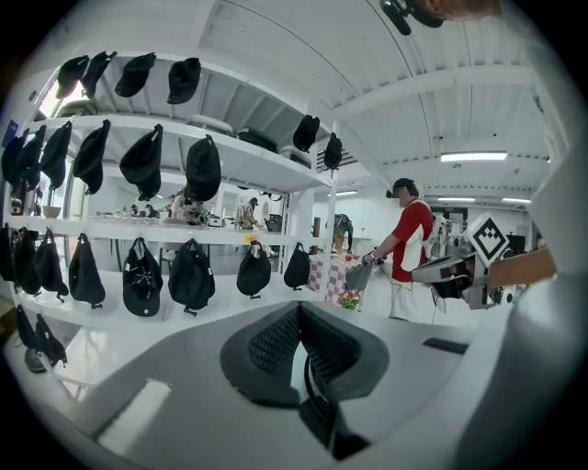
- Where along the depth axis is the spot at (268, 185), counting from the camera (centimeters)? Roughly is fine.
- That's 119 cm.
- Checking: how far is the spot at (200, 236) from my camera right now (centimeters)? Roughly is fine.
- The camera is 48 cm from the spot at (200, 236).
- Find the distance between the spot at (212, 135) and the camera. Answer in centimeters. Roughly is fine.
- The camera is 46 cm from the spot at (212, 135).
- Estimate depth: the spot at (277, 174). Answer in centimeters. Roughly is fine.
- Looks like 87 cm.
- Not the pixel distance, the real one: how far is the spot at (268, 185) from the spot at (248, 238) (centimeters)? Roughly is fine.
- About 74 cm apart.
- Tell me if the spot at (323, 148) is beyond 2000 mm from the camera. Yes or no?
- Yes.
